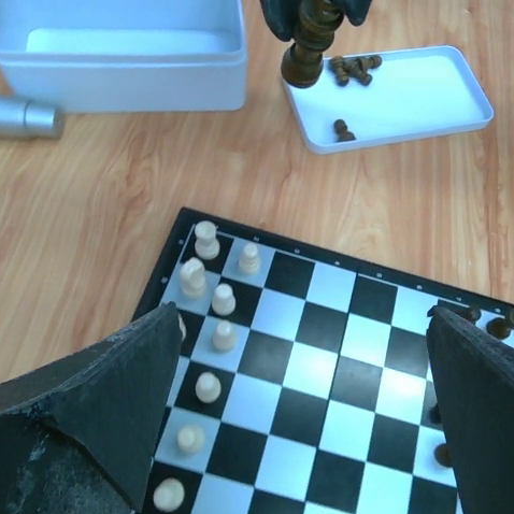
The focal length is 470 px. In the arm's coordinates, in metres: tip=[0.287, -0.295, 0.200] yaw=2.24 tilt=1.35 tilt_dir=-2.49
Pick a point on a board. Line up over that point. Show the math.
Board: pixel (324, 438)
Where the gripper would land: (281, 404)
Gap right in the image ≈ 0.028 m
Gap up in the image ≈ -0.020 m
Image right, in the arm's axes = (cos(yaw), sin(yaw)) = (cos(2.24), sin(2.24)) = (-0.620, 0.784)
Image up, in the arm's axes = (-sin(yaw), cos(yaw)) = (-0.784, -0.620)
Move = gap right * image right + gap up * image up = 0.028 * (-0.620, 0.784) + (-0.020) * (-0.784, -0.620) = (-0.002, 0.034) m
Target = tip + move = (0.287, -0.295) + (-0.002, 0.034) = (0.285, -0.261) m
Distance to move = sqrt((-0.002)^2 + 0.034^2) = 0.034 m
Lined up already (within 0.02 m)? 0.034 >= 0.02, so no
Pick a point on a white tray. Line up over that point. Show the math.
White tray: pixel (422, 101)
Where the gripper would land: (281, 404)
Gap right in the image ≈ 0.128 m
Gap up in the image ≈ 0.293 m
Image right, in the arm's axes = (cos(yaw), sin(yaw)) = (cos(2.24), sin(2.24)) = (-0.620, 0.784)
Image up, in the arm's axes = (-sin(yaw), cos(yaw)) = (-0.784, -0.620)
Move = gap right * image right + gap up * image up = 0.128 * (-0.620, 0.784) + 0.293 * (-0.784, -0.620) = (-0.309, -0.081) m
Target = tip + move = (0.287, -0.295) + (-0.309, -0.081) = (-0.022, -0.376) m
Distance to move = sqrt((-0.309)^2 + (-0.081)^2) = 0.319 m
Lined up already (within 0.02 m)? 0.319 >= 0.02, so no
